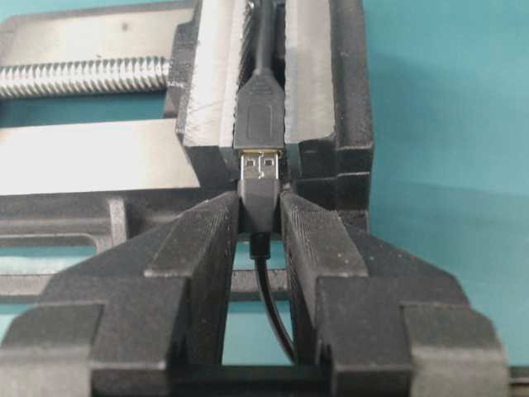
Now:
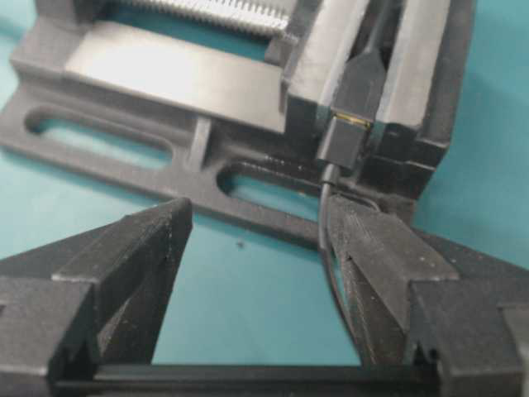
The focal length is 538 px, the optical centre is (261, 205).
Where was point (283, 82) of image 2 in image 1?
[178, 135]
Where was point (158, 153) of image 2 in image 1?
[81, 250]
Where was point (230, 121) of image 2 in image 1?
[141, 192]
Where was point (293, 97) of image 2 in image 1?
[191, 148]
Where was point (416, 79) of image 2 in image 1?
[316, 86]
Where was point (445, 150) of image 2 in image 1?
[372, 150]
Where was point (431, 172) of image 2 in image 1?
[368, 177]
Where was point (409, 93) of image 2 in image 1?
[313, 103]
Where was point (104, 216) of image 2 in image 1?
hidden
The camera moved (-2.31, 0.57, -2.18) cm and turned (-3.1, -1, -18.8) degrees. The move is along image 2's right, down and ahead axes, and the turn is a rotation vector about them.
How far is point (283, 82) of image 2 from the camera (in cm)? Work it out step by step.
Same point in image 1: (178, 135)
Lens distortion: small
With the camera's turn undone = (178, 135) rotated by (3.1, 1, 18.8) degrees = (219, 84)
Disparity in x = 219 − 283 = -64 px
Pixels from centre = 219 − 261 = -42 px
Depth = (focal length × move right − pixels from centre × move ahead) ÷ disparity = (538 × (-2.31) − (-42) × (-2.18)) ÷ (-64) = (-1242.78 − 91.56) ÷ (-64) = -1334.34 ÷ (-64) = 20.8 cm
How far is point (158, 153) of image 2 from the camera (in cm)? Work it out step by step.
Same point in image 1: (81, 250)
Lens distortion: small
With the camera's turn undone = (81, 250) rotated by (3.1, 1, 18.8) degrees = (91, 163)
Disparity in x = 91 − 158 = -67 px
Pixels from centre = 91 − 261 = -170 px
Depth = (focal length × move right − pixels from centre × move ahead) ÷ disparity = (538 × (-2.31) − (-170) × (-2.18)) ÷ (-67) = (-1242.78 − 370.6) ÷ (-67) = -1613.38 ÷ (-67) = 24.1 cm
